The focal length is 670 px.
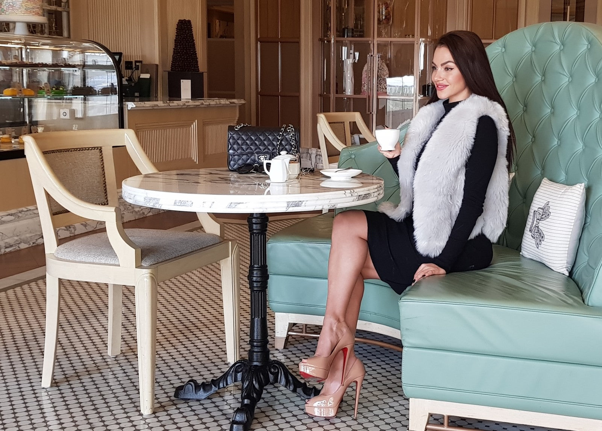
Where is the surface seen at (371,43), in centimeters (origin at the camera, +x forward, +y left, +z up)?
(752, -78, 192)

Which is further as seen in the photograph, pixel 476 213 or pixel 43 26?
pixel 43 26

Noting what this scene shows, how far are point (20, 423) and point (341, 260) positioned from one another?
1.20m

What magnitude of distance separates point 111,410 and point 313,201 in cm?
106

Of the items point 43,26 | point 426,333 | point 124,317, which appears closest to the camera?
point 426,333

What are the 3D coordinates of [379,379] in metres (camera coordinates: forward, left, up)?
(2.61, -0.31, -0.64)

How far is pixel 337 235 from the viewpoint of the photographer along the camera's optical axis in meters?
2.35

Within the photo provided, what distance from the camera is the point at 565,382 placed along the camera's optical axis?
78.0 inches

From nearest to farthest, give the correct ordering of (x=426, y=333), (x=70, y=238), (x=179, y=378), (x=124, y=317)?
(x=426, y=333) → (x=179, y=378) → (x=124, y=317) → (x=70, y=238)

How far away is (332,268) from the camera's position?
2.33 meters

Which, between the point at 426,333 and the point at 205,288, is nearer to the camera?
the point at 426,333

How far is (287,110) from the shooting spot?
8.25 meters

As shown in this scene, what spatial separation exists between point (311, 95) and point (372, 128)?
848 millimetres

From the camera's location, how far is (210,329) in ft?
10.4

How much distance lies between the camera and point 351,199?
205 centimetres

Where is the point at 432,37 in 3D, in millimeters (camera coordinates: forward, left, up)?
(7504, -1471, 1987)

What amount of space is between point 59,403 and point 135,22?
5318 mm

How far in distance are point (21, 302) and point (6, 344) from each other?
605mm

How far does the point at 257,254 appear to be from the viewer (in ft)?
7.81

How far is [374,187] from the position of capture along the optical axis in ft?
7.10

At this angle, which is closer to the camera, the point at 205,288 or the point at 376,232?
the point at 376,232

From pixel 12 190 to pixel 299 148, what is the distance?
274 centimetres

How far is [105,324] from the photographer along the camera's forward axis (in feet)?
10.6
